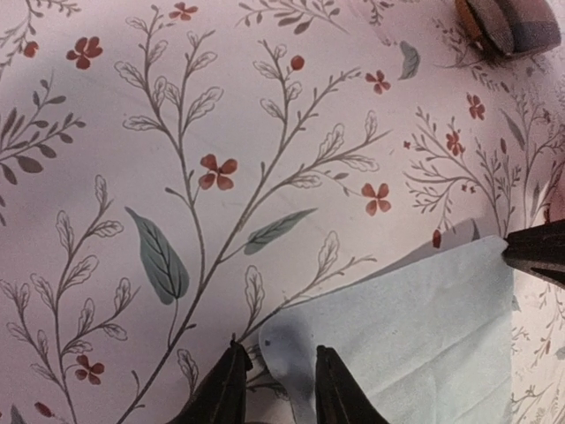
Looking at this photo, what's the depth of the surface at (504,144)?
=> 14.3 centimeters
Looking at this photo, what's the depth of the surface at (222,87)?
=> 10.7 centimeters
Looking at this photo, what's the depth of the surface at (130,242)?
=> 9.3 centimeters
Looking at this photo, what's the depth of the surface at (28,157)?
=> 8.7 centimeters
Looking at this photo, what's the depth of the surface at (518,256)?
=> 10.6 centimeters
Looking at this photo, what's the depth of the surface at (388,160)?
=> 12.0 centimeters
